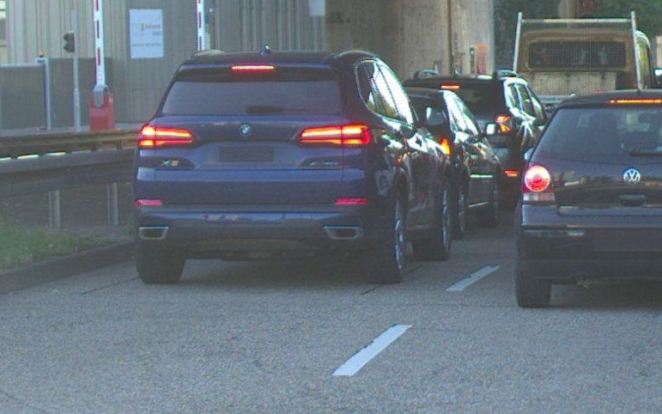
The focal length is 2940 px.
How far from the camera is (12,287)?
822 inches

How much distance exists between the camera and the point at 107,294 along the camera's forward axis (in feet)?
66.9

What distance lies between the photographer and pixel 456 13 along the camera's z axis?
47.6 meters

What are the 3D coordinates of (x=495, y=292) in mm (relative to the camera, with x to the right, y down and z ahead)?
(1135, 584, 20246)

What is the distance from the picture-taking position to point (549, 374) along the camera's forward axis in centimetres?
1503

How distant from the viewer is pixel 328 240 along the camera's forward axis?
2131 cm

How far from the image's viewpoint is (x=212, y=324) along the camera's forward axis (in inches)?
706

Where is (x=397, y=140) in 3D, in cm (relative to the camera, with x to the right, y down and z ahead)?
(48, -48, 2134)

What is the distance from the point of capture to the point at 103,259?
23504mm

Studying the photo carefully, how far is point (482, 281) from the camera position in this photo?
21.5m

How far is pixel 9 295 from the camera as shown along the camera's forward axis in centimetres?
2039
